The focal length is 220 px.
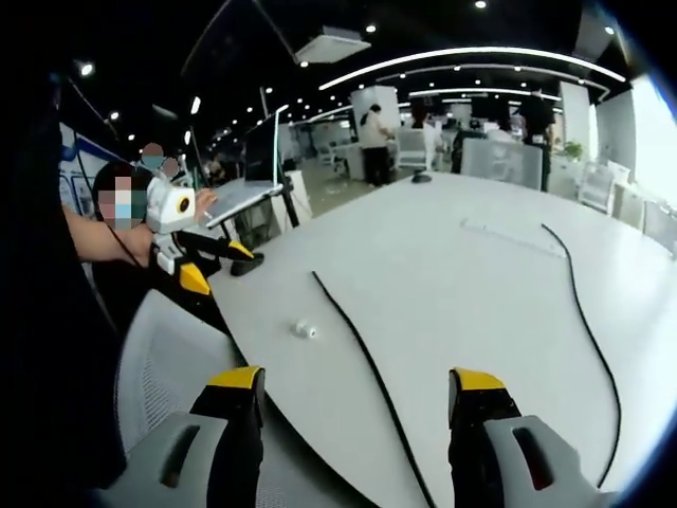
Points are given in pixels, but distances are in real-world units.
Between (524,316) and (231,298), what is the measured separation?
1.864 ft

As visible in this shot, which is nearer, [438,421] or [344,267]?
[438,421]

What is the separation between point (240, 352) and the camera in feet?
1.095

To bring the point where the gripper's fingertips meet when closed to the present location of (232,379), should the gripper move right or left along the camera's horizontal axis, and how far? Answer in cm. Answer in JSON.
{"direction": "left", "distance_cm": 5.7}

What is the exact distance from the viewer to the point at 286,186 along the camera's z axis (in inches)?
30.28

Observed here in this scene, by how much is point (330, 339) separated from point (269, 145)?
0.597 m

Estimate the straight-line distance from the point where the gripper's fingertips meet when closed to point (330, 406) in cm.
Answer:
15.2

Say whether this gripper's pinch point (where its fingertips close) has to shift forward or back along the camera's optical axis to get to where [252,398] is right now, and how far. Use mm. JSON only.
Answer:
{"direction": "back", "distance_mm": 55}

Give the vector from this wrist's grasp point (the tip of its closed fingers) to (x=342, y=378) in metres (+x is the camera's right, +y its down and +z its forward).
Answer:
(-0.013, 0.086, 0.135)

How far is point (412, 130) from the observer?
2.356m

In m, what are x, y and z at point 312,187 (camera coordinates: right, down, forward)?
(-0.716, -1.481, 4.204)

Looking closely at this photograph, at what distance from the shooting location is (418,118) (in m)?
2.758

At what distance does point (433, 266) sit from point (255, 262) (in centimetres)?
42.3

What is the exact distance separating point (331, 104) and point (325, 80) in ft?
2.607

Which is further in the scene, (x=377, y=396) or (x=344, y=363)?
(x=344, y=363)

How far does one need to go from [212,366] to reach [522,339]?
1.501 ft

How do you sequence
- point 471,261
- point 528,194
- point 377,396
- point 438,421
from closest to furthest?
point 438,421 → point 377,396 → point 471,261 → point 528,194

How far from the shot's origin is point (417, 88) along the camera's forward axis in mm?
4149

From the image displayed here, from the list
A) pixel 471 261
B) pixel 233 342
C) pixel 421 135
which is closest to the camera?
pixel 233 342

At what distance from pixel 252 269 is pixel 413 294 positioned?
1.305 ft

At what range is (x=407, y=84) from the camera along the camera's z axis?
162.53 inches

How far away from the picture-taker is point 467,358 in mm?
244

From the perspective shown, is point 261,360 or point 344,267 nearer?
point 261,360

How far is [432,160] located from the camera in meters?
2.643

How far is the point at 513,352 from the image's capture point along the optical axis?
0.738ft

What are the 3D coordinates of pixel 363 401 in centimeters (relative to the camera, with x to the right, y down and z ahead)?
(1.7, 16.4, 22.8)

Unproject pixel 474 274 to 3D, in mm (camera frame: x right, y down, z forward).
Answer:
(238, 22, 377)
